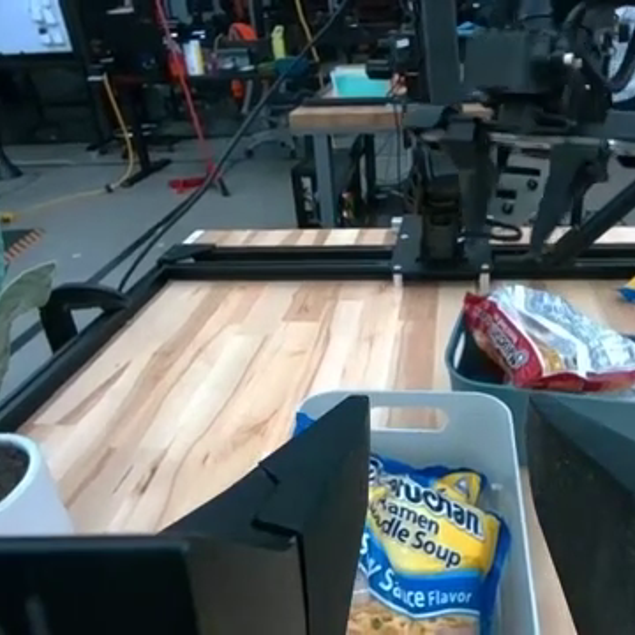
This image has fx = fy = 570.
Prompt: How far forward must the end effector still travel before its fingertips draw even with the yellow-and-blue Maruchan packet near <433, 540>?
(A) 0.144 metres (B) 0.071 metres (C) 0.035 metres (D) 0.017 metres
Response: A

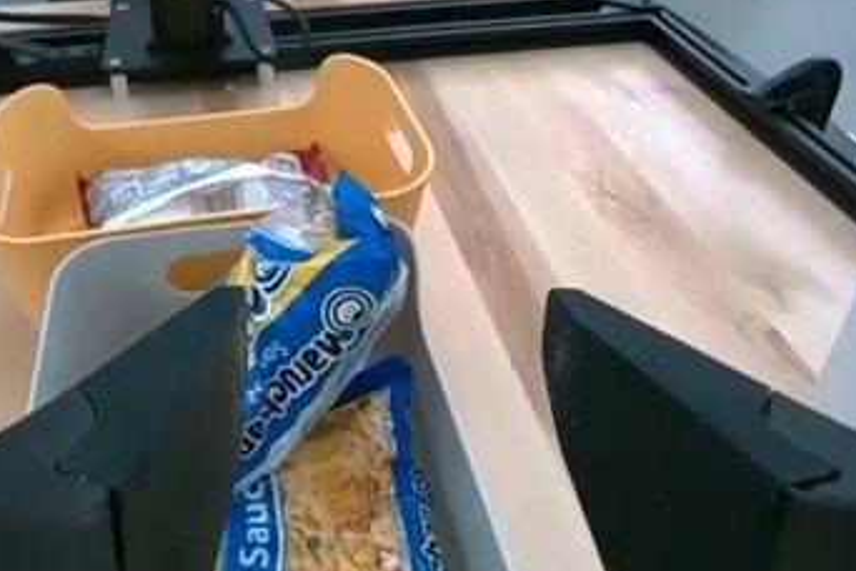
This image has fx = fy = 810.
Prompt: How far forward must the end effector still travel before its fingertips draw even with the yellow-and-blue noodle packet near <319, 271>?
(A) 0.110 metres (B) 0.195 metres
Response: A

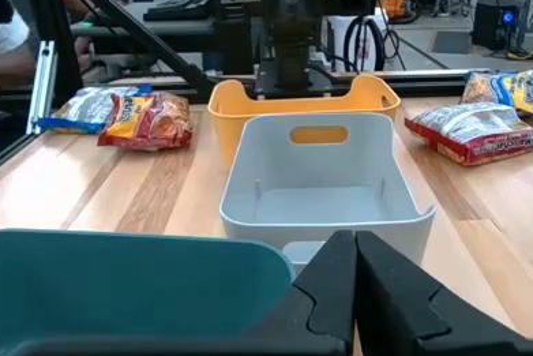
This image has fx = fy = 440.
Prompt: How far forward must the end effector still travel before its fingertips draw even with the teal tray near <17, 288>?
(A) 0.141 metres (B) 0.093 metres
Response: A

